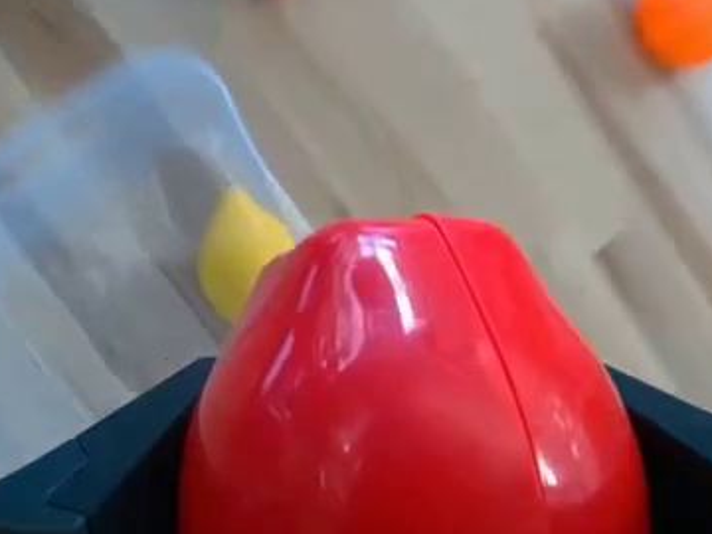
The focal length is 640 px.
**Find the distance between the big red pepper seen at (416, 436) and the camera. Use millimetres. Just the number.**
66

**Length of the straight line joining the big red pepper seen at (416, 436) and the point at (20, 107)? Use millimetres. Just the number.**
273

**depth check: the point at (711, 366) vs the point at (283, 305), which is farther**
point at (711, 366)

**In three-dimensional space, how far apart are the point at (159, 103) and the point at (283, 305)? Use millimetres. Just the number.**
238

